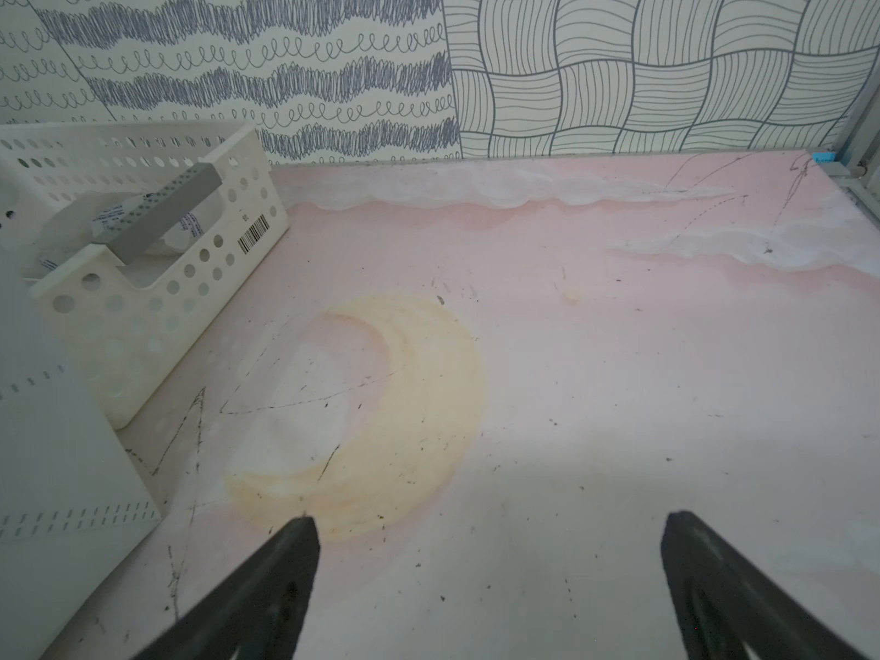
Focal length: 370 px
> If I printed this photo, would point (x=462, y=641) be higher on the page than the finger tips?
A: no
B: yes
A
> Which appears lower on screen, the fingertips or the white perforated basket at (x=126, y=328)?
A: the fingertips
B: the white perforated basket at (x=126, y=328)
A
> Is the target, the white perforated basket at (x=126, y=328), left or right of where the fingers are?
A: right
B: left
B
